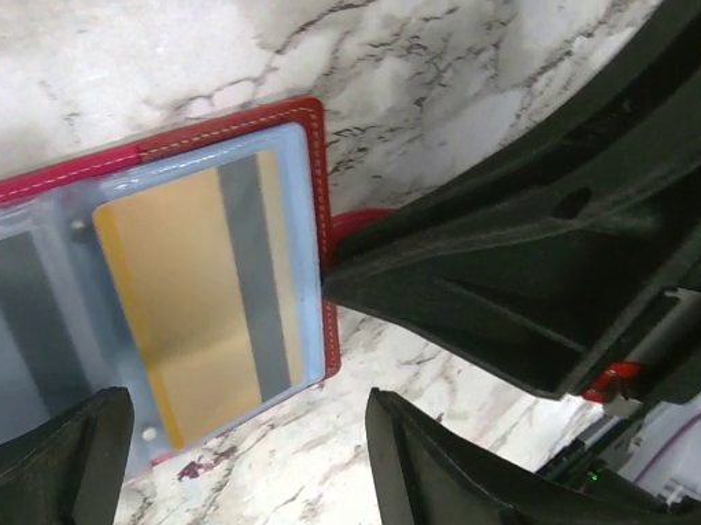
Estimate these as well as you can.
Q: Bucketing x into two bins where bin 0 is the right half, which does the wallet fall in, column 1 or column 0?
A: column 1
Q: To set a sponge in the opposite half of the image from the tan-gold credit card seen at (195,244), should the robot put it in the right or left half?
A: right
